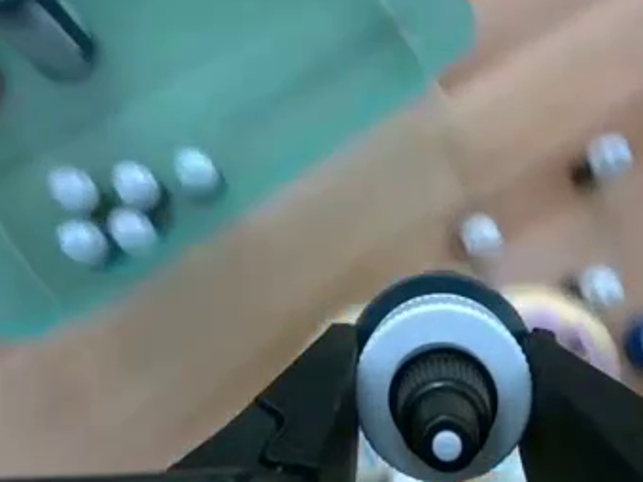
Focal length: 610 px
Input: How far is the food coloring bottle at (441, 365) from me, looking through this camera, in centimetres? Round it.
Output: ~8 centimetres
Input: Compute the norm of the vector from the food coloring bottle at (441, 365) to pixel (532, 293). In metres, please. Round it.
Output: ~0.21 metres
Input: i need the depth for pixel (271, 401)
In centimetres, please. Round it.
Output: ~8 centimetres
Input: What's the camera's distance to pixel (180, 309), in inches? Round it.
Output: ~13 inches
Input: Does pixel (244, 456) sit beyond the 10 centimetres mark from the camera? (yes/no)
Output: No
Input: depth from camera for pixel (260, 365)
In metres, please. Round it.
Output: ~0.33 metres
